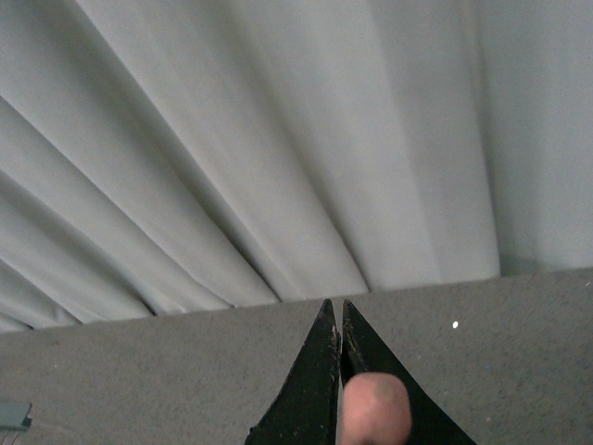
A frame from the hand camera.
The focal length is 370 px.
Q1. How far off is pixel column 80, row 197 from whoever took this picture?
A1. Looks like 432 mm.

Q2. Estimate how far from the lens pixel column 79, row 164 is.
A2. It's 374 mm away.

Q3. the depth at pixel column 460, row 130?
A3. Its depth is about 310 mm.

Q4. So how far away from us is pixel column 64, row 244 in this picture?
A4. 579 mm, roughly.

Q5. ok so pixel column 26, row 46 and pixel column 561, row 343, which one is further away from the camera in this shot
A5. That would be pixel column 561, row 343.

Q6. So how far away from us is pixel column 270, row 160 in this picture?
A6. Pixel column 270, row 160 sits about 356 mm away.

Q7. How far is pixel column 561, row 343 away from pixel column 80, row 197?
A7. Roughly 546 mm.

